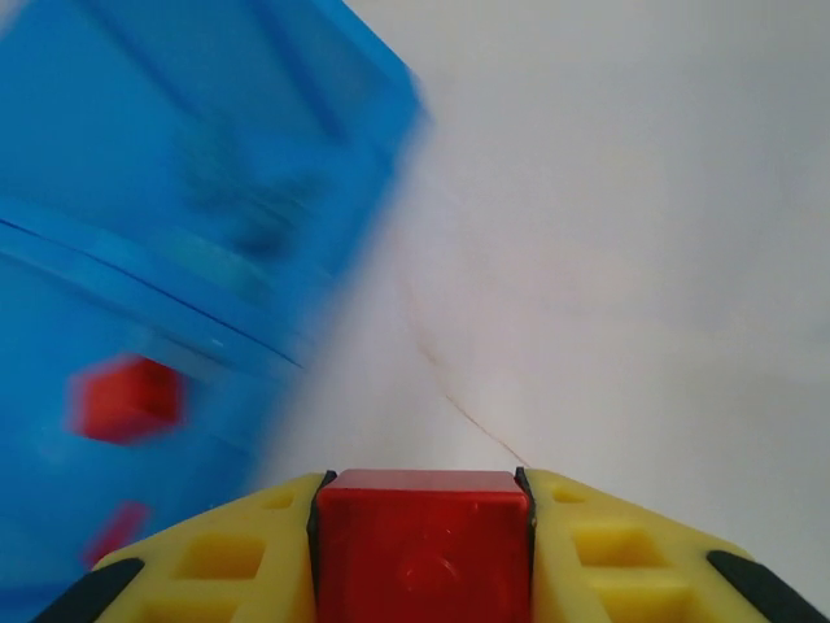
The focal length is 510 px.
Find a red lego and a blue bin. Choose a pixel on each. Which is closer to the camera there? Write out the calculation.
Red lego: at (422, 545), depth ~ 6.6 cm
Blue bin: at (200, 149), depth ~ 35.6 cm
Compare the depths: 6.6 < 35.6
Answer: red lego
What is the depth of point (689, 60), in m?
0.276
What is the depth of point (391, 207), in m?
0.296
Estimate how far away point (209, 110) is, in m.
0.352
